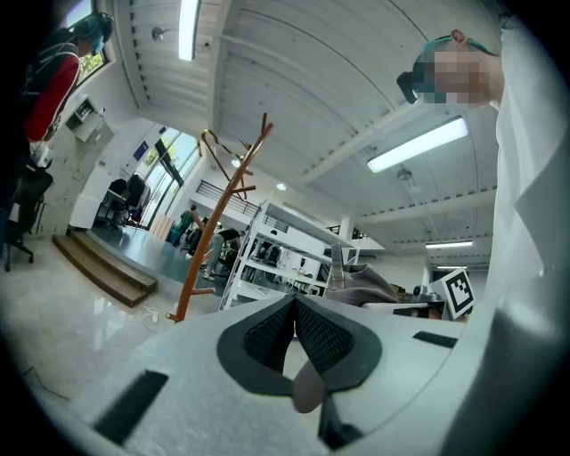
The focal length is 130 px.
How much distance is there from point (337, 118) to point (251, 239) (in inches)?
73.28

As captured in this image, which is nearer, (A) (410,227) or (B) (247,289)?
(B) (247,289)

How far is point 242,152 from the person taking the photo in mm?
2188

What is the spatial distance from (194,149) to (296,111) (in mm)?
5560

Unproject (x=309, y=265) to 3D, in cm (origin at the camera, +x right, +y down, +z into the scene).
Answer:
(93.6, 175.7, 605.1)

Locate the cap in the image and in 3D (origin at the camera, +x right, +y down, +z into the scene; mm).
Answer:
(365, 283), at (138, 101, 214)

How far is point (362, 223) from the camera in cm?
354.8

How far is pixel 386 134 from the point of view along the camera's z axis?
1303 mm

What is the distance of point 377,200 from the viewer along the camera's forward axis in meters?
2.69

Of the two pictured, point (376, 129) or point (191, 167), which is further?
point (191, 167)

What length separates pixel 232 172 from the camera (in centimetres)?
655.7

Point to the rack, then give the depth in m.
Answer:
(208, 232), 0.417 m

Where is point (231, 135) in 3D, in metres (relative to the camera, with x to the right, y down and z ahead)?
(-1.080, -1.717, 2.106)

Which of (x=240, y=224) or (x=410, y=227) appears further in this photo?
(x=240, y=224)

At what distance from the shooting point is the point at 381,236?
4.36m

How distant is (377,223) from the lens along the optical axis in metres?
3.29

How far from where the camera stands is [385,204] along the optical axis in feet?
8.82

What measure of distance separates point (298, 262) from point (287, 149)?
4.77 meters

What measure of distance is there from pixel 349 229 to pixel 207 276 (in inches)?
138.08
